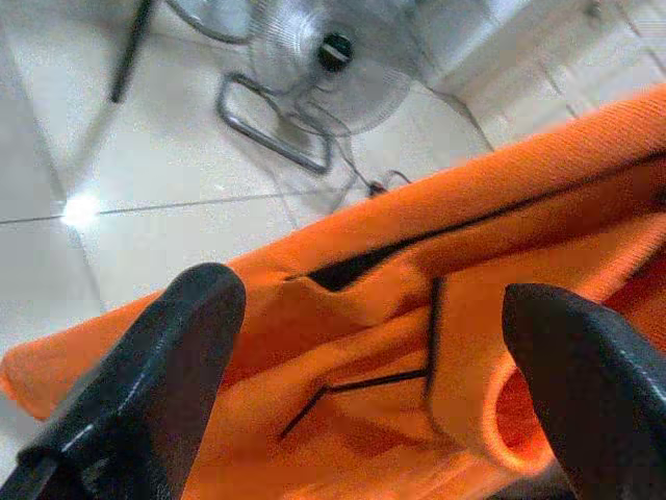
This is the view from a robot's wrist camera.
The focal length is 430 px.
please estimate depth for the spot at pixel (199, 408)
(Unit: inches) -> 3.1 inches.
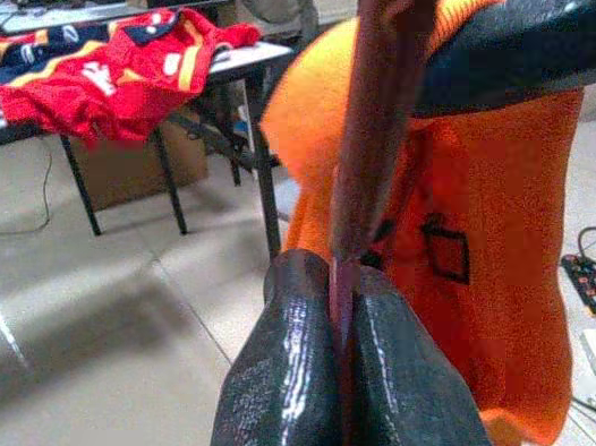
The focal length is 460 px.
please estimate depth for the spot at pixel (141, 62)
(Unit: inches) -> 28.4 inches.
